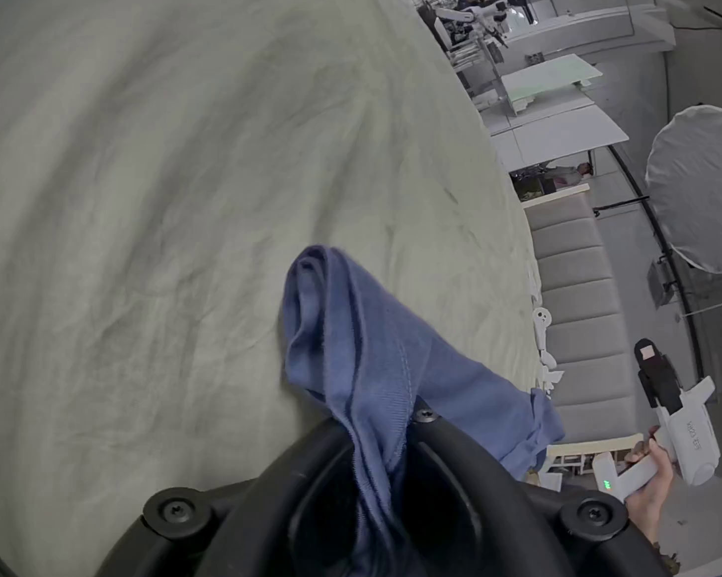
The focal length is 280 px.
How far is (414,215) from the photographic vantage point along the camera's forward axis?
21.6 centimetres

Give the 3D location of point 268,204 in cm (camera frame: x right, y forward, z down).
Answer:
(-3.8, 10.9, -3.4)

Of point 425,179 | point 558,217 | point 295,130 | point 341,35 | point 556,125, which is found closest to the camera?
point 295,130

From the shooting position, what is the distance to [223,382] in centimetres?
8.5

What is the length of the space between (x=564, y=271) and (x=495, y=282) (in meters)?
0.882

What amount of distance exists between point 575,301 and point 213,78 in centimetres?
125.6

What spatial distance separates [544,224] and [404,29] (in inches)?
44.67

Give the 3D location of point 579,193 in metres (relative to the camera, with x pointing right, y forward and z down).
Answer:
(1.056, 1.050, -0.456)

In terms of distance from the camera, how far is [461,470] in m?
0.061

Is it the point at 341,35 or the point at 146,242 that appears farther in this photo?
the point at 341,35

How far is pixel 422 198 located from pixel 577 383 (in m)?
1.038

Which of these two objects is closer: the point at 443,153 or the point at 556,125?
the point at 443,153

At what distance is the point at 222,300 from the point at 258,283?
0.054 feet

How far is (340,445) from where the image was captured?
0.078m

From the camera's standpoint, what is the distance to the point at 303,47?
5.32 inches

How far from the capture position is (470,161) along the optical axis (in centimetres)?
45.0

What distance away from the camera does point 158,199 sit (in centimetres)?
7.3

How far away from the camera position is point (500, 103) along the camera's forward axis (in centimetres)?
331.4

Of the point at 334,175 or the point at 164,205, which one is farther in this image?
the point at 334,175

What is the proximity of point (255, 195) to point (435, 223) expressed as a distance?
184mm

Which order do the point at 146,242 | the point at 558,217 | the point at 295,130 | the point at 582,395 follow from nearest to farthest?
the point at 146,242 → the point at 295,130 → the point at 582,395 → the point at 558,217

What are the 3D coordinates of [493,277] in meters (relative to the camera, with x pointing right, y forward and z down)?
(0.199, 0.397, -0.015)

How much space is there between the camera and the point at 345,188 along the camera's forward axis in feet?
0.496
